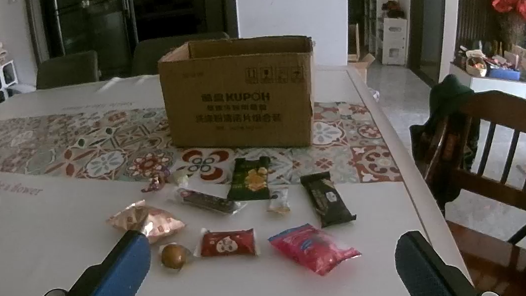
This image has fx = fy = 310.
Question: Identify whichever of the black bar @ (326, 200) and the open cardboard box lies farther from the camera.
Answer: open cardboard box

Question: depth from camera for the round brown sweet
Answer in metres. Just the number.
Answer: 0.284

Question: Find which of the wooden chair and the gold-pink bag lies farther from the camera.
Answer: wooden chair

Question: From the camera's point of view, is the red packet @ (227, 242) or the green packet @ (250, 179) farther away?
Answer: green packet

